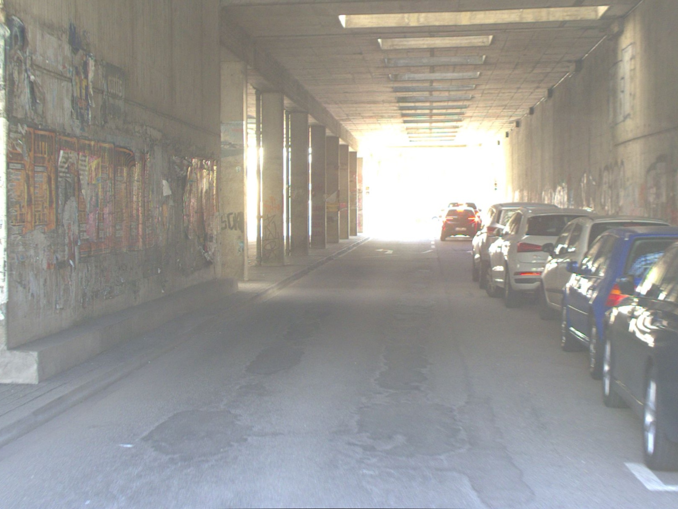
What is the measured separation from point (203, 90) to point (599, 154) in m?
14.7

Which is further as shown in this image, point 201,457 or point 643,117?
point 643,117

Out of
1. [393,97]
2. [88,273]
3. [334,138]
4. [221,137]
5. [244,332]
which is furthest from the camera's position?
[334,138]

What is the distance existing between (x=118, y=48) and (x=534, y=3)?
11056mm

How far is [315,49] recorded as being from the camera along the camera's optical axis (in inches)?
1211

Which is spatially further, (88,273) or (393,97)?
(393,97)

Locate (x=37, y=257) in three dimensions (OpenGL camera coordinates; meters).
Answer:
(-2.53, -0.02, -12.15)

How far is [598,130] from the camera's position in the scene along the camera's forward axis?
1326 inches

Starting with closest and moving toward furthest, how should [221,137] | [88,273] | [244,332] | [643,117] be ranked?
[88,273], [244,332], [221,137], [643,117]

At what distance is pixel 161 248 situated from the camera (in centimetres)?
1791

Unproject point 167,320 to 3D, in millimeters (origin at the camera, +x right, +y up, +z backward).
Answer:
(-2017, -765, -17015)

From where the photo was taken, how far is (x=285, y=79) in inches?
1266

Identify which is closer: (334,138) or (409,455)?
(409,455)

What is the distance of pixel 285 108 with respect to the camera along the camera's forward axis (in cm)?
3463

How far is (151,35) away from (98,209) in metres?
3.50

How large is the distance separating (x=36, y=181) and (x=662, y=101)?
47.0ft

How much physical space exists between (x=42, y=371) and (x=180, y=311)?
20.5 feet

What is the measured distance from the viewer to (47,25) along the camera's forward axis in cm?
1260

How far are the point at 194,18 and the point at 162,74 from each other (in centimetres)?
257

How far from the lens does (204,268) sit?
21.3m

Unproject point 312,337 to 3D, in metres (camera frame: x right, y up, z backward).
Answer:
(-0.32, -0.99, -17.43)

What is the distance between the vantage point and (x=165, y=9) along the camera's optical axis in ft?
59.5

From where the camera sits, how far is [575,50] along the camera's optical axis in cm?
3249
